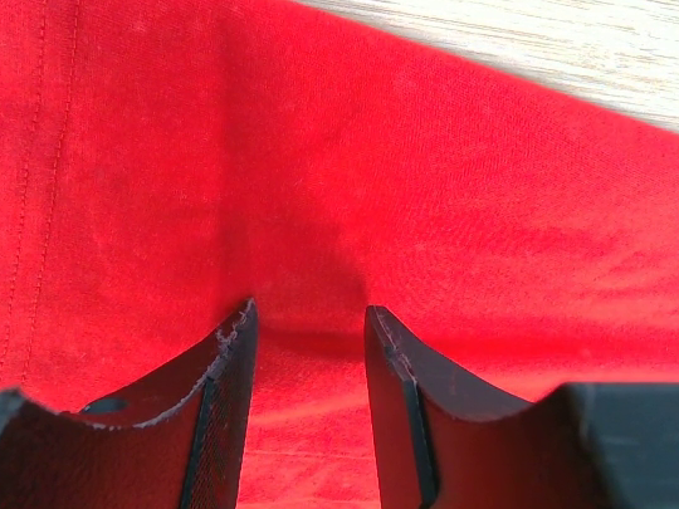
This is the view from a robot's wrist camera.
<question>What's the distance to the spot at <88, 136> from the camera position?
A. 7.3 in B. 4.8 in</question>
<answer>B</answer>
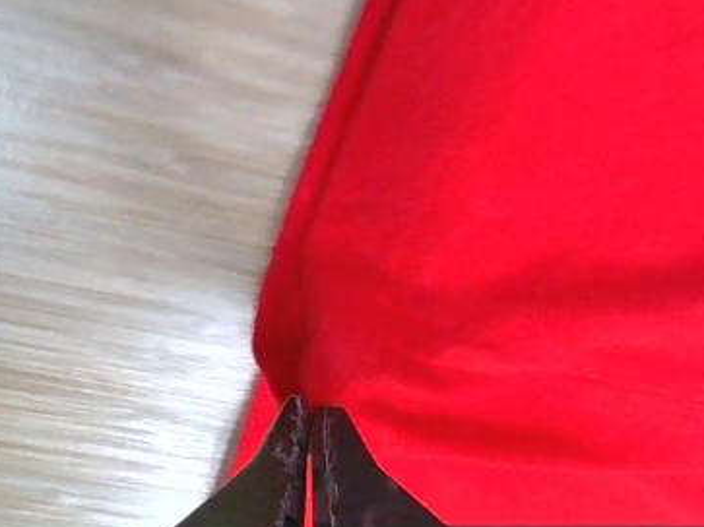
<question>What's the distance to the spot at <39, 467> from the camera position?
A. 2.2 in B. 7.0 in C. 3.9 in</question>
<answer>B</answer>
